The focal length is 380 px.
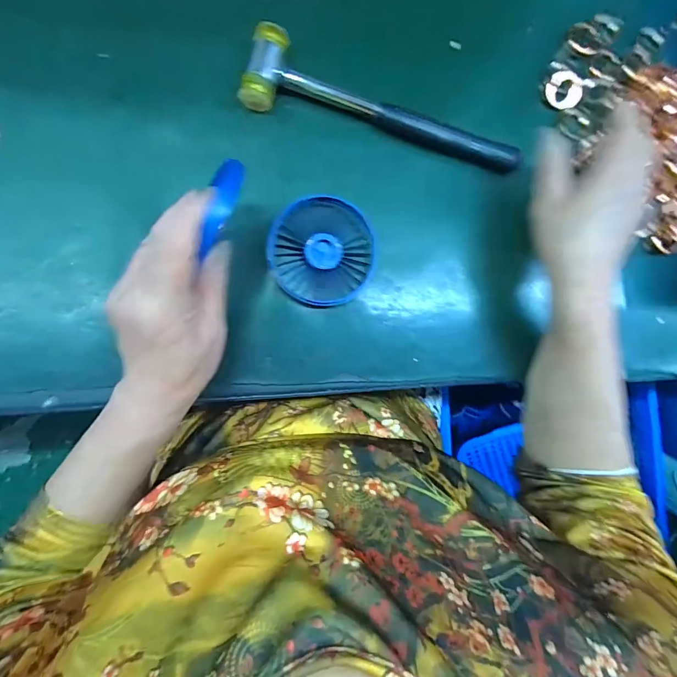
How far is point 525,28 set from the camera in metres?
0.348

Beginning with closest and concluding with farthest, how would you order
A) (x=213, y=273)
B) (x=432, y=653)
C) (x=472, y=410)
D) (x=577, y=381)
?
(x=432, y=653), (x=213, y=273), (x=577, y=381), (x=472, y=410)

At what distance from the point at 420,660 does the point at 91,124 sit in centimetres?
40.2

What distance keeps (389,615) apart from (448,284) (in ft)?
0.824

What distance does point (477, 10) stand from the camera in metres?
0.339

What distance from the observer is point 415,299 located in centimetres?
33.2

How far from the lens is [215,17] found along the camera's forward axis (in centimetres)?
31.9

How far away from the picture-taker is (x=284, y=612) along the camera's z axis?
17.2 centimetres

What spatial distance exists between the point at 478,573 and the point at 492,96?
0.383 m

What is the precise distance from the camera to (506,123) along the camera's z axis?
344 mm

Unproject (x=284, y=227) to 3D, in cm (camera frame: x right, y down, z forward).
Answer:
(-4.4, -9.0, 30.6)

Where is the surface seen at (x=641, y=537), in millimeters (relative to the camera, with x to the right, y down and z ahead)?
(207, 136, 258)

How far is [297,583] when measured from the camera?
0.183m

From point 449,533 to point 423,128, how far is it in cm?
30.9

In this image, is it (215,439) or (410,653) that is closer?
(410,653)

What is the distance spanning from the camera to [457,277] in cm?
33.9

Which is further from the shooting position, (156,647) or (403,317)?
(403,317)

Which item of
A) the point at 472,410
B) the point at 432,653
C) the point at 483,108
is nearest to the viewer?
the point at 432,653

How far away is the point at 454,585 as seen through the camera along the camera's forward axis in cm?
19.4

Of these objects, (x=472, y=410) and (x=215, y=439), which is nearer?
(x=215, y=439)

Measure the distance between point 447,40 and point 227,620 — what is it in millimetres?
451

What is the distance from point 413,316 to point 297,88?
8.29 inches

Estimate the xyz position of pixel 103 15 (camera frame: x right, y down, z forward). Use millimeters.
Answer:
(-187, -256, 299)
